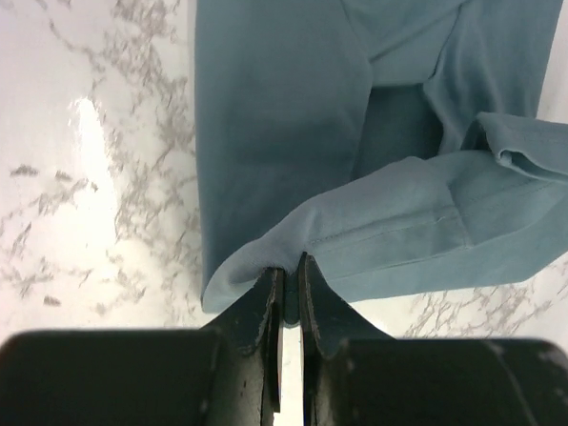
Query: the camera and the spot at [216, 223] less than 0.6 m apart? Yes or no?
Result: Yes.
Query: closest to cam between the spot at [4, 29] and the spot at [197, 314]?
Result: The spot at [4, 29].
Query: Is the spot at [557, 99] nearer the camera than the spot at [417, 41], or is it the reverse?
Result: The spot at [417, 41].
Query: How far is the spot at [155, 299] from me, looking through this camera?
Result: 0.279 m.
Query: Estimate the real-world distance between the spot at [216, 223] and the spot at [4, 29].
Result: 0.155 m.
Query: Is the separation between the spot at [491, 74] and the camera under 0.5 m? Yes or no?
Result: Yes.
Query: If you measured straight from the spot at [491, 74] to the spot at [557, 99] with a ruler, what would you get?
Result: 0.088 m.
